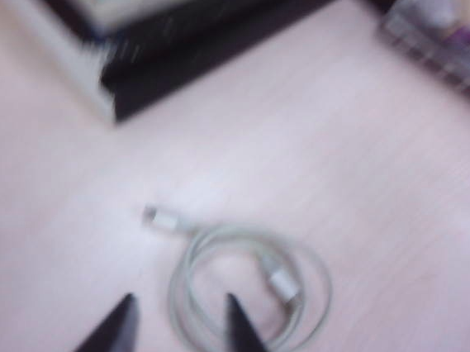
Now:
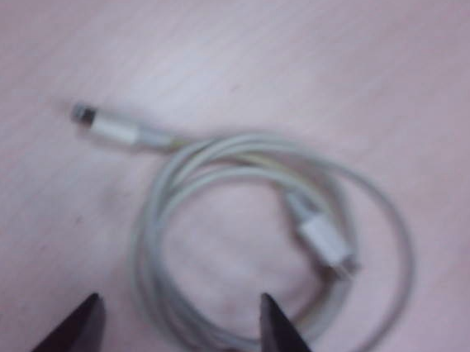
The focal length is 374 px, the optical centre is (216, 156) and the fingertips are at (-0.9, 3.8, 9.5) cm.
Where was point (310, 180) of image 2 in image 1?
[276, 250]
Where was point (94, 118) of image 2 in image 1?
[155, 214]
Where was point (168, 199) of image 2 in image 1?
[195, 257]
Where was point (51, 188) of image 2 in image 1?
[127, 257]
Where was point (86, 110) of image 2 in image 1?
[151, 209]
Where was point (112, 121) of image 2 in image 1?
[165, 215]
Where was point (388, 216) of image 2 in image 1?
[322, 272]
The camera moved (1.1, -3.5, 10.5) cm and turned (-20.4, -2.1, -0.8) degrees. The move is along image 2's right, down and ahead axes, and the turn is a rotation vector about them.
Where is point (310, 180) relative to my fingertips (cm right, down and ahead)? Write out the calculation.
In image 1: (276, 250)
Lens distortion: small
Corrected for the turn = (276, 250) rotated by (20.4, 2.1, 0.8) degrees = (288, 116)
Disparity in y = 116 - 180 = -64 px
Pixels from centre = 116 - 156 = -40 px
Depth = (focal length * move down - pixels from centre * move ahead) / disparity = (374 * (-3.5) - (-40) * 10.5) / (-64) = (-1309 - (-420)) / (-64) = -889 / (-64) = 13.9 cm
Right of the camera = (x - centre x) * depth / focal length = (310 - 216) * 13.9 / 374 = 3.5 cm
Down from the camera = (y - centre y) * depth / focal length = (180 - 156) * 13.9 / 374 = 0.9 cm
Offset = (right, down, depth) - fingertips = (3.5, 0.9, 13.9) - (-0.9, 3.8, 9.5) = (4.4, -2.9, 4.4) cm
Between the fingers? no
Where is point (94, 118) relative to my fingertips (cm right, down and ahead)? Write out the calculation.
In image 1: (155, 214)
Lens distortion: small
Corrected for the turn = (155, 214) rotated by (20.4, 2.1, 0.8) degrees = (169, 79)
Disparity in x = 169 - 94 = 75 px
Pixels from centre = 169 - 216 = -47 px
Depth = (focal length * move right - pixels from centre * move ahead) / disparity = (374 * 1.1 - (-47) * 10.5) / 75 = (411.4 - (-493.5)) / 75 = 904.9 / 75 = 12.1 cm
Right of the camera = (x - centre x) * depth / focal length = (94 - 216) * 12.1 / 374 = -3.9 cm
Down from the camera = (y - centre y) * depth / focal length = (118 - 156) * 12.1 / 374 = -1.2 cm
Offset = (right, down, depth) - fingertips = (-3.9, -1.2, 12.1) - (-0.9, 3.8, 9.5) = (-3.0, -5.0, 2.6) cm
Between the fingers? no
